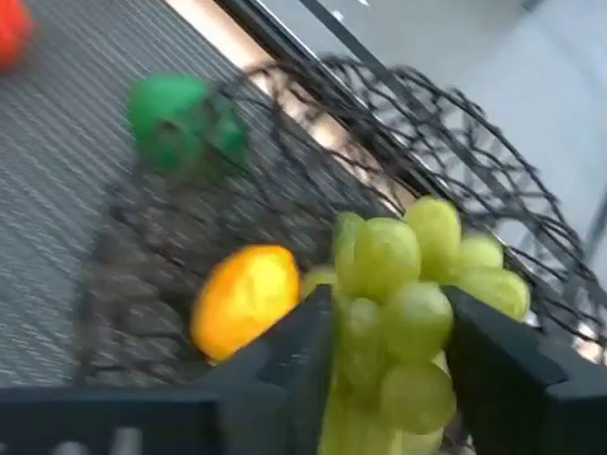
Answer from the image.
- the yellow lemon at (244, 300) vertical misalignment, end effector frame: 6.5 cm down
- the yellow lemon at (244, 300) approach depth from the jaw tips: 11.1 cm
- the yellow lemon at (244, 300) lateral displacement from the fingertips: 7.3 cm to the left
